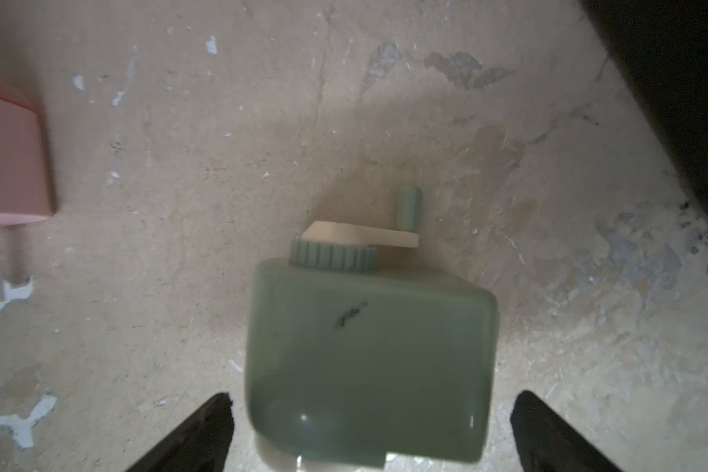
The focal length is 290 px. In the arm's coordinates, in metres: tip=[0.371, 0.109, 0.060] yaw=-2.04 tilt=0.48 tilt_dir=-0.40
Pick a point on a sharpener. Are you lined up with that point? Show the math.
Sharpener: at (370, 344)
Spot straight below the gripper: (372, 409)
Gap right in the picture ≈ -0.001 m
Gap up in the picture ≈ 0.023 m
Picture right, in the arm's axes = (cos(yaw), sin(yaw)) = (cos(-2.04), sin(-2.04)) = (-0.452, -0.892)
Picture up, in the arm's axes = (-sin(yaw), cos(yaw)) = (0.892, -0.452)
Move = gap right × picture right + gap up × picture up = -0.001 × (-0.452, -0.892) + 0.023 × (0.892, -0.452) = (0.021, -0.010) m
Goal = tip + move = (0.371, 0.109) + (0.021, -0.010) = (0.392, 0.099) m
Length of the move = √(0.021² + (-0.010)²) = 0.023 m
Lined up (within 0.02 m)? 0.023 ≥ 0.02, so no
